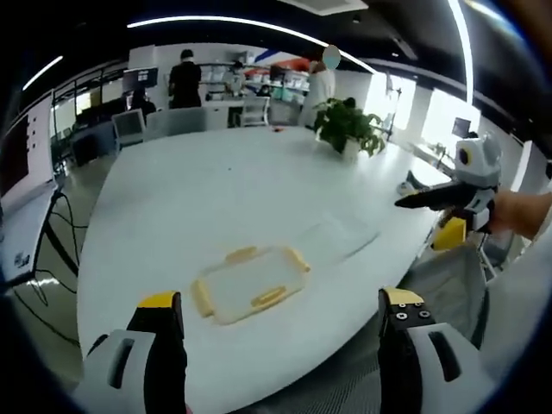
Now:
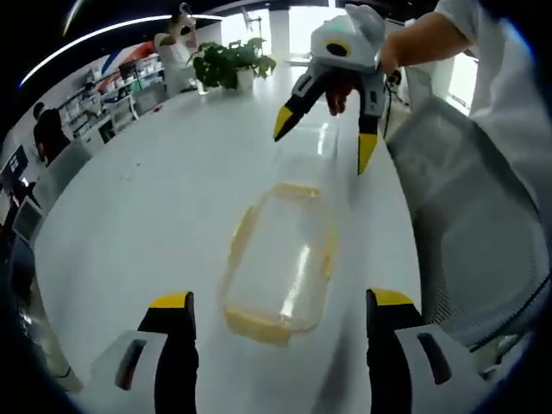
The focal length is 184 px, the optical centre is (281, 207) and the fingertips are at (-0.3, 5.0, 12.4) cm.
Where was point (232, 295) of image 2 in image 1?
[206, 278]
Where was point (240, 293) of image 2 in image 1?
[211, 280]
